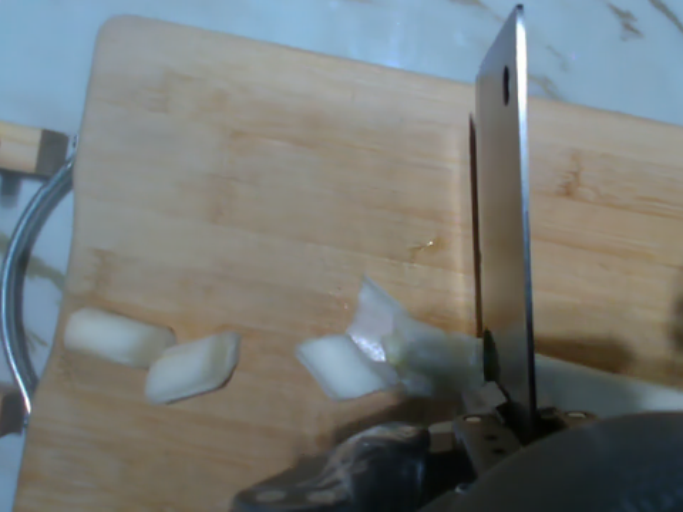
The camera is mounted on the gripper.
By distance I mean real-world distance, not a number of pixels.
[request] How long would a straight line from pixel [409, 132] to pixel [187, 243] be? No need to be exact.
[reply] about 4 inches
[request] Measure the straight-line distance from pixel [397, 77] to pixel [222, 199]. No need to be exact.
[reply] about 4 inches
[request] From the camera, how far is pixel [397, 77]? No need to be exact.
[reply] about 10 inches
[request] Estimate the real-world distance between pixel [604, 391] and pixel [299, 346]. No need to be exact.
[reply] about 5 inches
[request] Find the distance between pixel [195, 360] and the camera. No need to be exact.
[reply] about 10 inches
